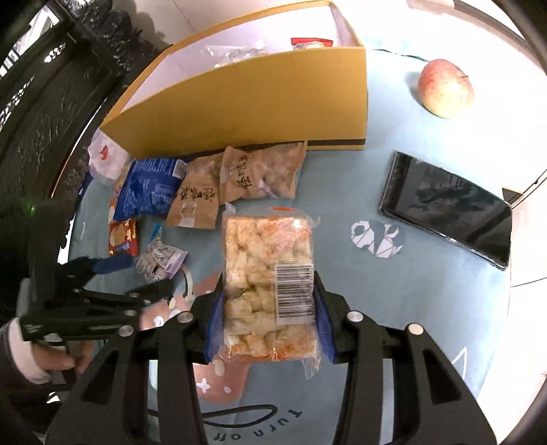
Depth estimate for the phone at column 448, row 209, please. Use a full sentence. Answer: The distance between the lens and the phone at column 448, row 209 is 14 cm.
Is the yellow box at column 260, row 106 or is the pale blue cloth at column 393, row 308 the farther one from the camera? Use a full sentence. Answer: Between the pale blue cloth at column 393, row 308 and the yellow box at column 260, row 106, the one that lies farther from the camera is the yellow box.
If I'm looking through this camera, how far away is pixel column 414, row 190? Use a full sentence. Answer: Measured from the camera, pixel column 414, row 190 is 16 cm away.
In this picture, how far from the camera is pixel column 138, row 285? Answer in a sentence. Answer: The distance from the camera to pixel column 138, row 285 comes out to 23 cm.
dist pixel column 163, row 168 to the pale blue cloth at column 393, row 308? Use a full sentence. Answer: A string stretched from pixel column 163, row 168 to the pale blue cloth at column 393, row 308 would measure 28 cm.
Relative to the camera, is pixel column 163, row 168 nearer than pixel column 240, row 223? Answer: nope
